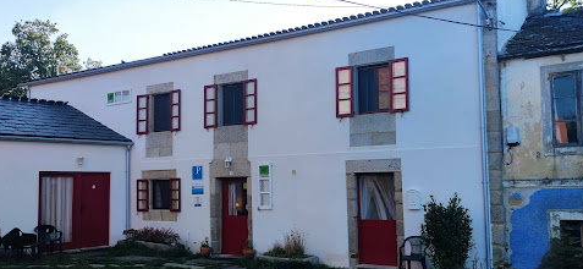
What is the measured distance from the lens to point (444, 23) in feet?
32.7

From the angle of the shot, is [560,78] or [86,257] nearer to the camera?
[560,78]

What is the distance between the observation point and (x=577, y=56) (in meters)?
8.71

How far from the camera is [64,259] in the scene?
1199cm

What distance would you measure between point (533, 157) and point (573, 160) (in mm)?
631

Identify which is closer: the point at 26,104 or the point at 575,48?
the point at 575,48

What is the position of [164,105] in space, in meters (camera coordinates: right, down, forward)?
(-3.37, -0.76, 14.49)

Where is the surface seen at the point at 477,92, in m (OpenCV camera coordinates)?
(3.36, -0.76, 9.52)

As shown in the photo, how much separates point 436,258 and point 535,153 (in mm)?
2477

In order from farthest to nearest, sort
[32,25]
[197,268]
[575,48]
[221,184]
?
[32,25] → [221,184] → [197,268] → [575,48]

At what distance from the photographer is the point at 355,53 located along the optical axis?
11099 mm

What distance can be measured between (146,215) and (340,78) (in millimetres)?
6671

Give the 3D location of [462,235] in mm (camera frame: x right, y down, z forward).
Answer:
(2914, 1717, 8947)

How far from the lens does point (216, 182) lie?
13.1 metres

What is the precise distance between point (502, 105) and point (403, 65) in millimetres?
2080

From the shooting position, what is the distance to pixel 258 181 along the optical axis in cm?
1232

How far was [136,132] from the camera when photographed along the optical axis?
1477 centimetres

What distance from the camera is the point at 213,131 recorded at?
13.2 meters

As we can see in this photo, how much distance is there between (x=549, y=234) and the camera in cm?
871

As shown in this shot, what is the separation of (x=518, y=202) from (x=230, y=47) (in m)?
7.44

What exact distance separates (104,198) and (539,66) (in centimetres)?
1109

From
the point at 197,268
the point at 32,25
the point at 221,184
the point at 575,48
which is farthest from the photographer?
the point at 32,25

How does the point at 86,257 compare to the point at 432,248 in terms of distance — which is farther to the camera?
the point at 86,257
